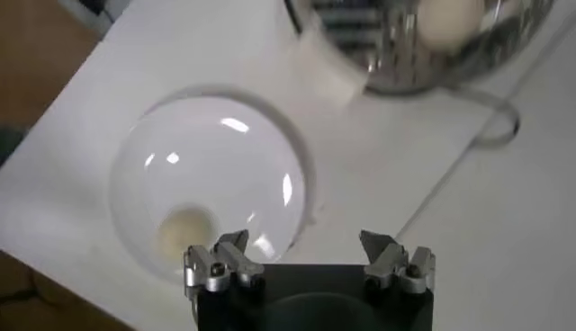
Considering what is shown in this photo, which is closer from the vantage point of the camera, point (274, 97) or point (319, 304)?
point (319, 304)

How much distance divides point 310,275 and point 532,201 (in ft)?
2.043

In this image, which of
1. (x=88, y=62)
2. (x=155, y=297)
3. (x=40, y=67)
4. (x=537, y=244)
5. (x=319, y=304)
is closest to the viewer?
(x=319, y=304)

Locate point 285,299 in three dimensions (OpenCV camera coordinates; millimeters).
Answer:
(-3, 60, 136)

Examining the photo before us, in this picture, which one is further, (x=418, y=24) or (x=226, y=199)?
(x=226, y=199)

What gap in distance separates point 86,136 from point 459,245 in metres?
0.683

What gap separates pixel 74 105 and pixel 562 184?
885mm

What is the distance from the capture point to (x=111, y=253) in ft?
1.624

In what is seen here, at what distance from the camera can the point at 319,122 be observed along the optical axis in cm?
50.9

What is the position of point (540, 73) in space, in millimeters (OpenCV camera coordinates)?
(458, -176, 545)

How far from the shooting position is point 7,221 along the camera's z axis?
0.467 metres

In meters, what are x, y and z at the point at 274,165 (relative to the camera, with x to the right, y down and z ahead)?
(-0.029, -0.005, 0.498)

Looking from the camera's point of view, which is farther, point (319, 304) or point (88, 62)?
point (88, 62)

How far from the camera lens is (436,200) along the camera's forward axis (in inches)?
21.78

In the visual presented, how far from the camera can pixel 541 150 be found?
56.5 cm

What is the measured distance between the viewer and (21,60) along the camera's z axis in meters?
1.035

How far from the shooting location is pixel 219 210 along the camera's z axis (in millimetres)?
502

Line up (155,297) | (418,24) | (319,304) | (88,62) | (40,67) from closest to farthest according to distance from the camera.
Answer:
1. (319,304)
2. (418,24)
3. (88,62)
4. (155,297)
5. (40,67)

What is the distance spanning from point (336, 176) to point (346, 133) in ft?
0.254

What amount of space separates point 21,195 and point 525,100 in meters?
0.879

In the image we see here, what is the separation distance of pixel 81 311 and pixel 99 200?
1062 mm

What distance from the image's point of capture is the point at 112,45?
17.88 inches

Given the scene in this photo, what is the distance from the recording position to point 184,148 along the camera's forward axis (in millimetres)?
481
